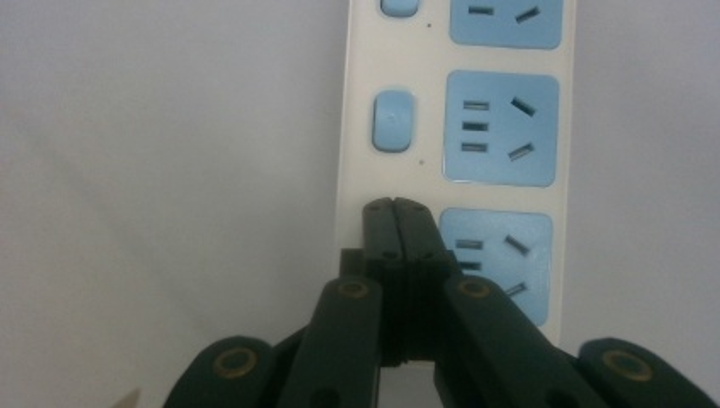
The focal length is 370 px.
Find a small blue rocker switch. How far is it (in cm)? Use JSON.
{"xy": [391, 119], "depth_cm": 11.3}
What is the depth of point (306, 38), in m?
0.144
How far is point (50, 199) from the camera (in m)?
0.142
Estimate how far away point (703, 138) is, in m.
0.143
